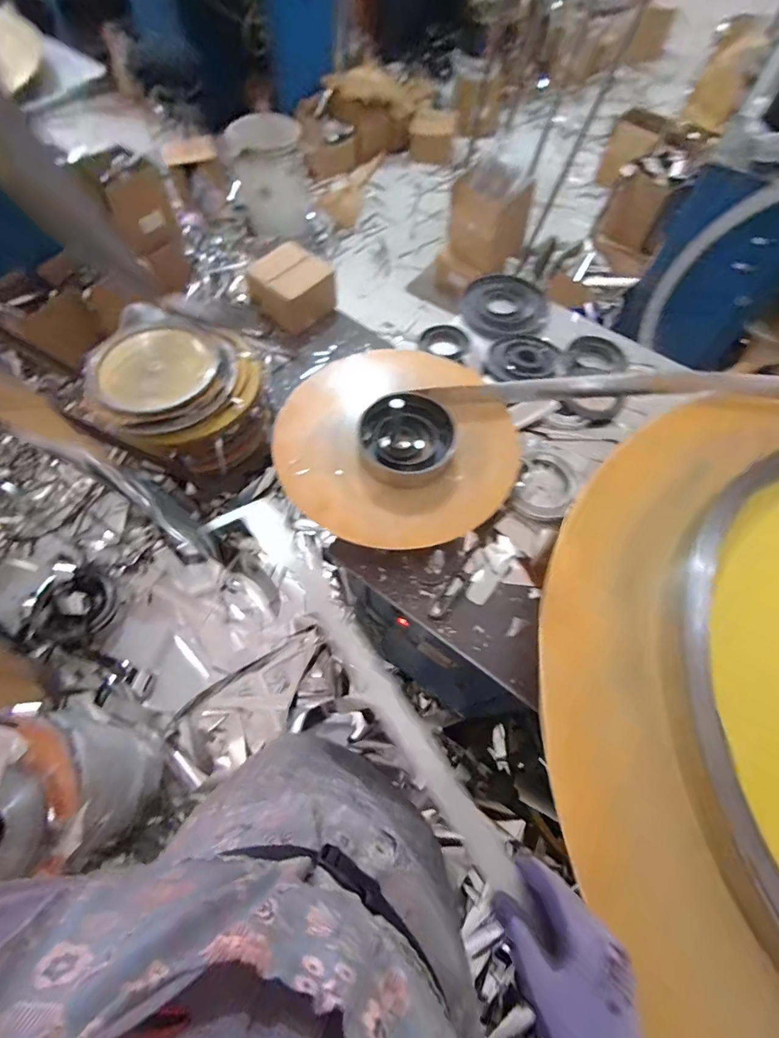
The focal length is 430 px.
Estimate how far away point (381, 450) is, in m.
0.677
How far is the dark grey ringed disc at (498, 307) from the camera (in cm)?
93.1
